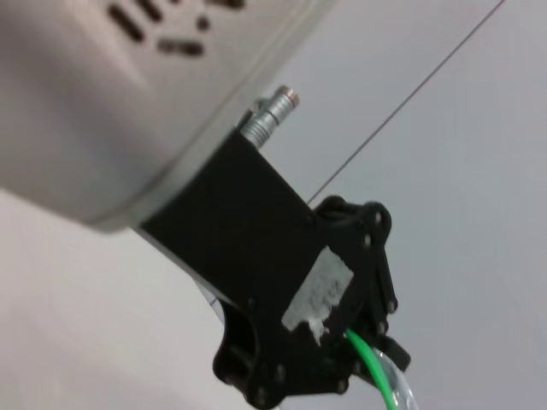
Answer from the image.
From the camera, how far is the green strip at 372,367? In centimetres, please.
17.4 centimetres
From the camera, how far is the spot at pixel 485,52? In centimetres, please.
53.8 centimetres
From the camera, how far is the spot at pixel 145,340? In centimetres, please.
36.2 centimetres
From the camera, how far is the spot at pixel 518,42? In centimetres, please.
52.4 centimetres
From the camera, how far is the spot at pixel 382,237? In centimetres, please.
17.4 centimetres
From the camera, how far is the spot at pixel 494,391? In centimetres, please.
43.2 centimetres
